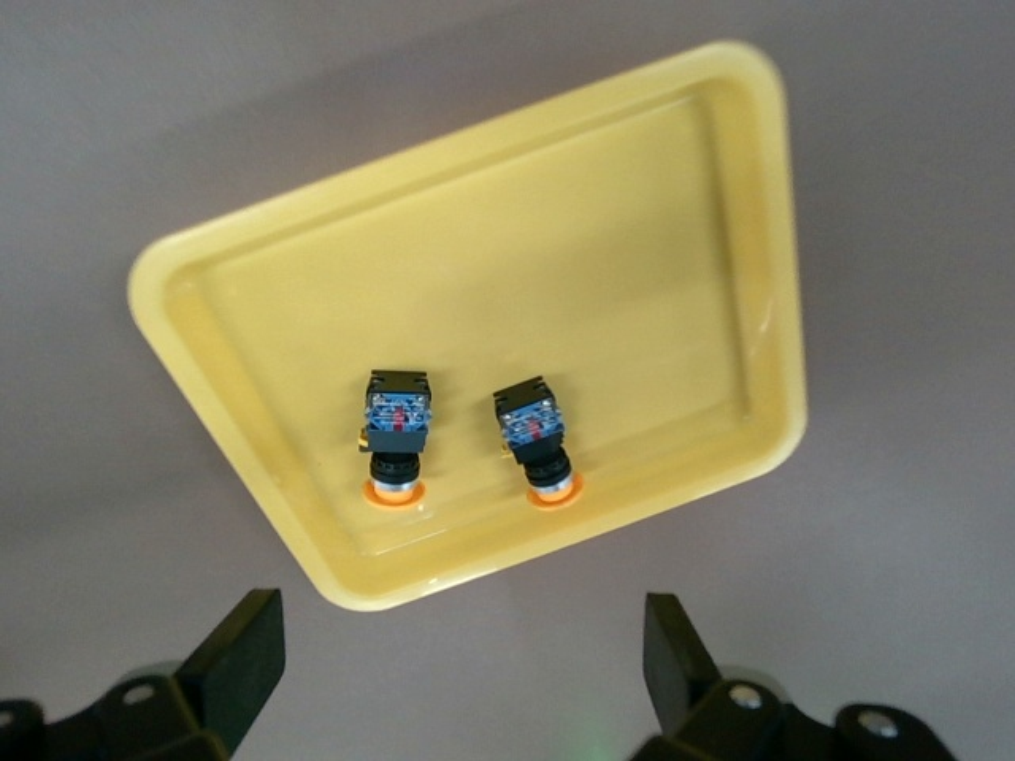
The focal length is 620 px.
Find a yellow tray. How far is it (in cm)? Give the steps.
Pixel: (524, 268)
Edge pixels: (218, 444), (794, 238)
Apparent size = √((794 - 218)² + (444 - 238)²) = 612 px
True size ≈ 33.5 cm
Distance from the camera = focal length × true size / apparent size = 620 × 33.5 / 612 = 33.9 cm
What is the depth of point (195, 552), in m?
0.393
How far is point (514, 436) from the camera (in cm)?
36.0
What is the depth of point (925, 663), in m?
0.589
